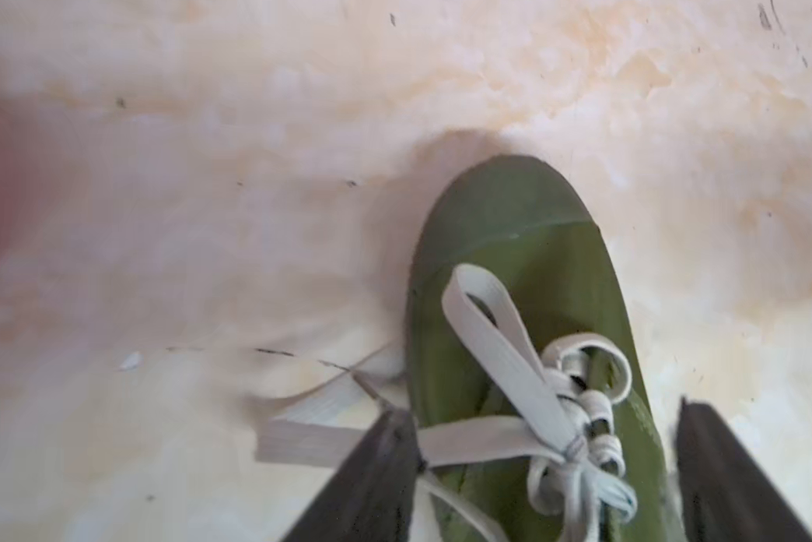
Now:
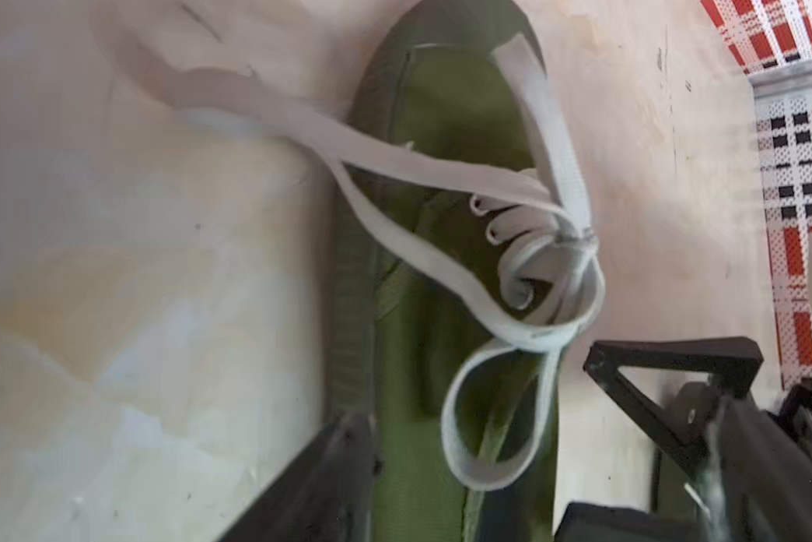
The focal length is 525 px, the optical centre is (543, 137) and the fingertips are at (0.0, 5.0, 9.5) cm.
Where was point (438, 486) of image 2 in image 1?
out of view
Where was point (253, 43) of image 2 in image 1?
[318, 338]
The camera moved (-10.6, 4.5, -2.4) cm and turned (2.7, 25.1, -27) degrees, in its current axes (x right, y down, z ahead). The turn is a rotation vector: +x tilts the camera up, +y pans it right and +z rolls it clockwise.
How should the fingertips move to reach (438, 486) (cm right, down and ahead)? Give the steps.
Match in image 1: out of view, so can't triangulate
Estimated depth ≈ 15.6 cm
Right of the camera ≈ -3.1 cm
Down from the camera ≈ 9.7 cm
Offset = (right, down, depth) - fingertips = (-3.1, 9.7, 15.6) - (0.0, 5.0, 9.5) = (-3.1, 4.7, 6.1) cm
Between the fingers? no
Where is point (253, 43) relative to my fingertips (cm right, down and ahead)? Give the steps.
Match in image 1: (318, 338)
Lens distortion: small
Corrected for the turn = (318, 338) rotated by (-2.7, -25.1, 27) degrees = (-171, 209)
Shift in x = -171 - 253 = -424 px
Pixels from centre = -171 - 543 = -714 px
Depth = (focal length · move right - pixels from centre · move ahead) / shift = (525 · (-10.6) - (-714) · (-2.4)) / (-424) = (-5565 - 1713.6) / (-424) = -7278.6 / (-424) = 17.2 cm
Right of the camera ≈ -9.5 cm
Down from the camera ≈ -2.9 cm
Offset = (right, down, depth) - fingertips = (-9.5, -2.9, 17.2) - (0.0, 5.0, 9.5) = (-9.5, -7.9, 7.7) cm
Between the fingers? no
